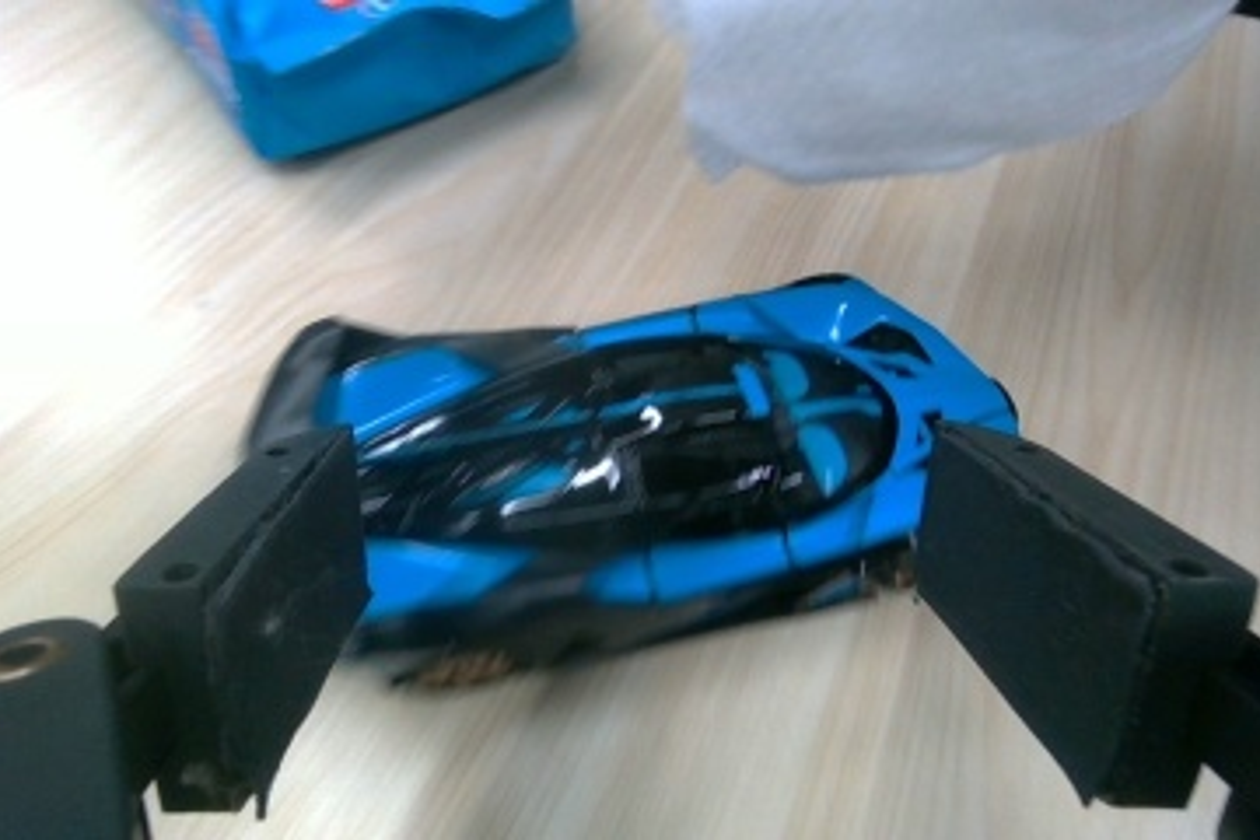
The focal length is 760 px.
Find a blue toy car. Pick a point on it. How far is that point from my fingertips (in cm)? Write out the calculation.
Where the fingertips would meet: pixel (632, 470), depth ≈ 11.4 cm
Blue toy car: pixel (642, 481), depth ≈ 13.1 cm
Ahead = object depth - fingertip depth = 13.1 - 11.4 = 1.7 cm
Right of the fingertips ≈ 0.3 cm
Down from the fingertips ≈ 0.3 cm
Distance = √(ahead² + right² + down²) = √(1.7² + 0.3² + 0.3²) = 1.8 cm
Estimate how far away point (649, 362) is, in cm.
14.2
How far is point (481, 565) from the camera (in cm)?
12.6
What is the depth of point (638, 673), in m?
0.143
